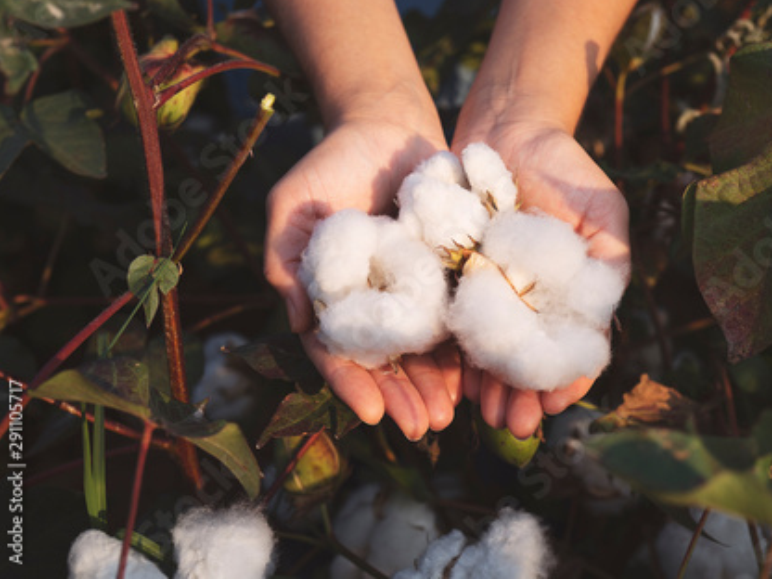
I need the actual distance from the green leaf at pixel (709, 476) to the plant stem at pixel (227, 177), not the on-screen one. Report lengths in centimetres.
29.2 centimetres
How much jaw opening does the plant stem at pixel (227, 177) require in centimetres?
0.6 centimetres
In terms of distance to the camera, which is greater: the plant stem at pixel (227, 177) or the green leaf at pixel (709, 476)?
The plant stem
